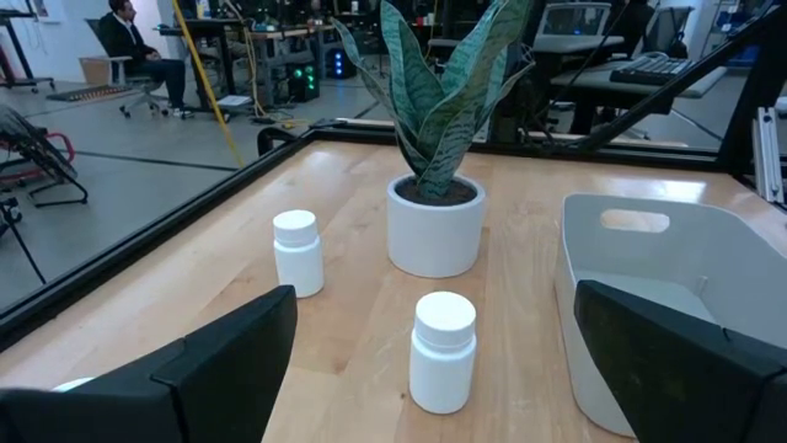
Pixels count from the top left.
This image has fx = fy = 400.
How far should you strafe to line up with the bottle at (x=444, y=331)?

About 17 mm right, I think.

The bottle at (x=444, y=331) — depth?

About 227 mm.

